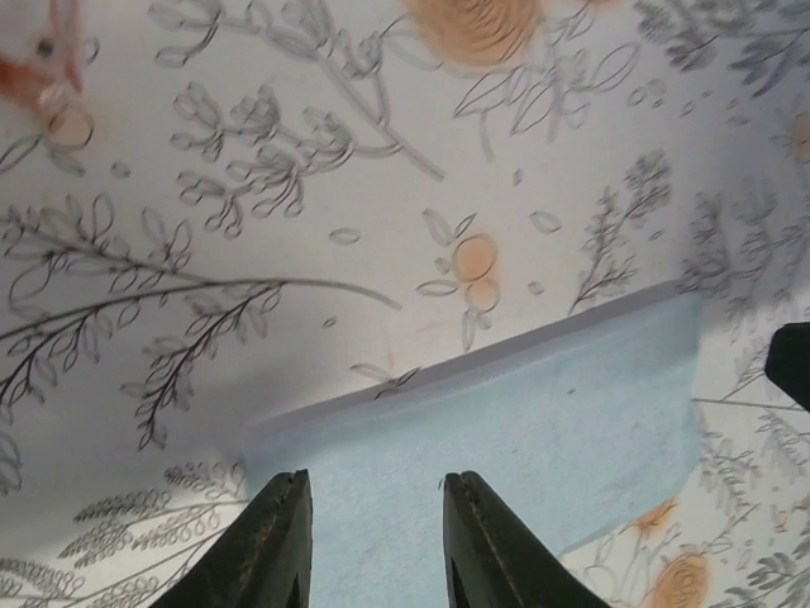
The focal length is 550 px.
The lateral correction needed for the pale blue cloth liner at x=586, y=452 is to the right.
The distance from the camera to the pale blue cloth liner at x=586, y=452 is sixteen centimetres.
